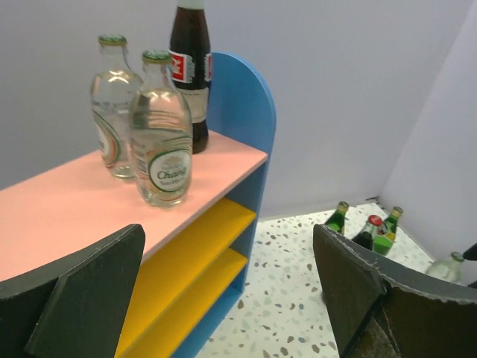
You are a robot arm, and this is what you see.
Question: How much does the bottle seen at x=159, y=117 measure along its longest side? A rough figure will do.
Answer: roughly 165mm

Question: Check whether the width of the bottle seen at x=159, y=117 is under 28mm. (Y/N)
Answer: N

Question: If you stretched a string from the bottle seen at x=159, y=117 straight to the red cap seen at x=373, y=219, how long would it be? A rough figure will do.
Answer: roughly 461mm

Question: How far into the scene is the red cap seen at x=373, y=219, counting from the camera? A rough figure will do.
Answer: roughly 564mm

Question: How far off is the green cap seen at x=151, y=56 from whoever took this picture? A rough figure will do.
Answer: roughly 258mm

